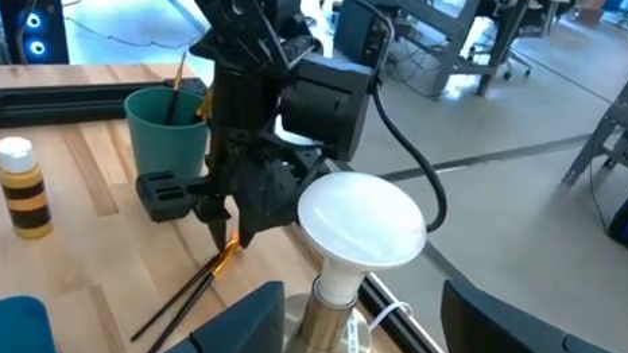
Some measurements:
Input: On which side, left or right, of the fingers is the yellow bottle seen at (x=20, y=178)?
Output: left
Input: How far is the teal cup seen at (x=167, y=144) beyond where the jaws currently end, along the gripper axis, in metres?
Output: 0.348 metres
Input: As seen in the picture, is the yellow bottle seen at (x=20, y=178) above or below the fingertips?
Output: above
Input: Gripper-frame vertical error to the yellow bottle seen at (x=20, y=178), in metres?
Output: down by 0.040 metres
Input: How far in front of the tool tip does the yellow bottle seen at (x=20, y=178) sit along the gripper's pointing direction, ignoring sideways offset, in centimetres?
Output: 28.8 centimetres
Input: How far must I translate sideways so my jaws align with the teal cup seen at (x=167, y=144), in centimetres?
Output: left by 17.6 centimetres
